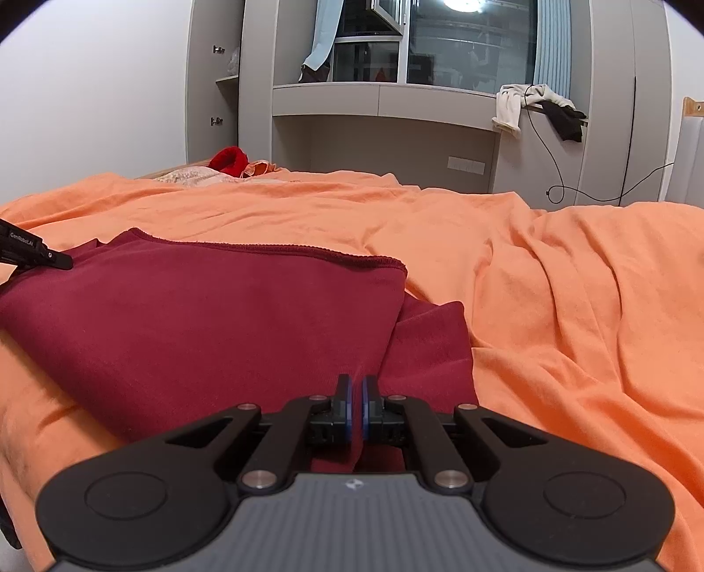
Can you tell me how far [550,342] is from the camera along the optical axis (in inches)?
10.76

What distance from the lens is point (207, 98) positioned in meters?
1.797

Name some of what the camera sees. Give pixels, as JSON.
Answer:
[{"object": "hanging cable", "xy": [555, 190]}]

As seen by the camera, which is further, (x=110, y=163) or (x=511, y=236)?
(x=110, y=163)

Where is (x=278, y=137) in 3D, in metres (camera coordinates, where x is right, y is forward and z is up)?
(-0.529, 1.927, 1.151)

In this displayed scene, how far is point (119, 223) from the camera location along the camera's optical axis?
487 mm

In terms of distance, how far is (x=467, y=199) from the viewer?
60.0cm

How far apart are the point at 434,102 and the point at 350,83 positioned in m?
0.500

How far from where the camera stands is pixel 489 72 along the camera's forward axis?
1.905 metres

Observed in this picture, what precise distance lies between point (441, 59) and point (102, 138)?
2445 millimetres

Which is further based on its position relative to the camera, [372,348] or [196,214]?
[196,214]

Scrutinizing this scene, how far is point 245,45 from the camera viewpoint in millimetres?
1563

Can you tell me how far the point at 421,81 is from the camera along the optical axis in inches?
82.30

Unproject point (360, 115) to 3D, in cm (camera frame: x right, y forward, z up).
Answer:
(1.4, 163.8, 111.5)

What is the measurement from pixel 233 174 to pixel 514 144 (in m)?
1.398

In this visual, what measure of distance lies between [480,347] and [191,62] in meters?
2.469

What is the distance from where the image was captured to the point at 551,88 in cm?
147.2

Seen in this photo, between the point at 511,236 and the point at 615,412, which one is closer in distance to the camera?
the point at 615,412
